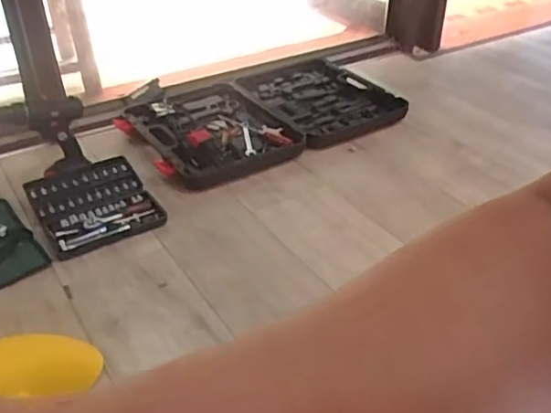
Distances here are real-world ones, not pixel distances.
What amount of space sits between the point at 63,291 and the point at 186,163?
0.40 metres

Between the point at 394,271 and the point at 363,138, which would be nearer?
the point at 394,271

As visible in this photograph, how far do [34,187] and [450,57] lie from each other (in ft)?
4.66

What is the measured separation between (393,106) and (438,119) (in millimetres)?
125

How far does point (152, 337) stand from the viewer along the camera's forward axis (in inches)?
37.78

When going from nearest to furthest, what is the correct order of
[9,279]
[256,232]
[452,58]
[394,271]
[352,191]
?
[394,271], [9,279], [256,232], [352,191], [452,58]

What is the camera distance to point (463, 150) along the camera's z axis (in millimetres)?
1477

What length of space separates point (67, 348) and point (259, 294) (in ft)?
1.12

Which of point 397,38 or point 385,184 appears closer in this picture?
point 385,184

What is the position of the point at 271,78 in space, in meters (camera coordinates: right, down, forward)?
(-0.011, -0.374, 1.723)

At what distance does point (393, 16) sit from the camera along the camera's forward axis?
2071 millimetres

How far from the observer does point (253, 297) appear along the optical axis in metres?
1.05

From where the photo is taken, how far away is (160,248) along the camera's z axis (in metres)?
1.13

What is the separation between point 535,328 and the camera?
233mm

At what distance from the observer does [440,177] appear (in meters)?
1.37

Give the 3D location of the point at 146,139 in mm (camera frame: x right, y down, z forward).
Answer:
(-308, -161, 1418)

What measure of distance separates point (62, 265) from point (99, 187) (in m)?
0.21

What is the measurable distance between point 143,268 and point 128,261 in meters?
0.03

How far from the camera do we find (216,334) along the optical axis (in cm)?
97.0

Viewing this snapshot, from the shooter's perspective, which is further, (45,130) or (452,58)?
(452,58)

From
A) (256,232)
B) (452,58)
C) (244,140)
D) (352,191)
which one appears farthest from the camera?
(452,58)

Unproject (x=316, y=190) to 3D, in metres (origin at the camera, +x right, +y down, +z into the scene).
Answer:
(0.091, -0.035, 1.303)

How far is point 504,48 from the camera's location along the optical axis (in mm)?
2002
